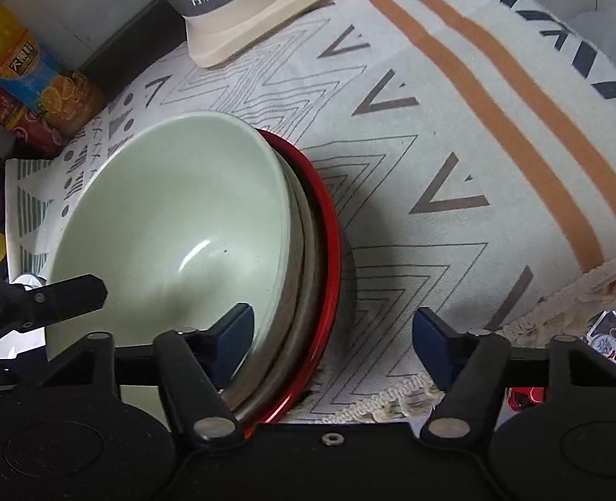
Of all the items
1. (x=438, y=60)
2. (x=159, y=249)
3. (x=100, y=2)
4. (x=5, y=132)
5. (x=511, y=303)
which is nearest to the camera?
(x=511, y=303)

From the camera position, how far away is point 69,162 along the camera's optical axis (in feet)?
1.44

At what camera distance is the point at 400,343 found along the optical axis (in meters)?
0.20

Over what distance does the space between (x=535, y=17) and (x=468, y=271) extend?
189 millimetres

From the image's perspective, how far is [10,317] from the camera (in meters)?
0.13

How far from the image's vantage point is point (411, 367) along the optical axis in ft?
0.63

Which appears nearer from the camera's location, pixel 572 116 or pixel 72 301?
pixel 72 301

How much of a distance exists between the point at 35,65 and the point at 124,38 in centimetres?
13.1

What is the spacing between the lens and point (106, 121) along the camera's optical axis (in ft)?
1.39

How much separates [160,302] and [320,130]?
152 mm

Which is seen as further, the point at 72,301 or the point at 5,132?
the point at 5,132

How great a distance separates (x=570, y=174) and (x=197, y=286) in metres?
0.21

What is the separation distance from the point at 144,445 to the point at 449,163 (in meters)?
0.21

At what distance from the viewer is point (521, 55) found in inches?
8.18

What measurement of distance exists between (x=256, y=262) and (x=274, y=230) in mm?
20

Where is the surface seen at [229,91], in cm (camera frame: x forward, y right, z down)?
(32.9, -7.2, -14.0)

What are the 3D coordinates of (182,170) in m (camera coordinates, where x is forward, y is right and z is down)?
(0.177, -0.059, -0.037)

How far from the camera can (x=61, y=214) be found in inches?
15.98

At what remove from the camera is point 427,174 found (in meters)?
0.22

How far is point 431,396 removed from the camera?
0.19 metres

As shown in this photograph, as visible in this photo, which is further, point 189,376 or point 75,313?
point 75,313

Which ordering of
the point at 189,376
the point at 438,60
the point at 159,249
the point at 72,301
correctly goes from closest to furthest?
the point at 189,376 < the point at 72,301 < the point at 159,249 < the point at 438,60

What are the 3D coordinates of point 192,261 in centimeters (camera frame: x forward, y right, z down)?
(20.2, -6.0, 0.6)
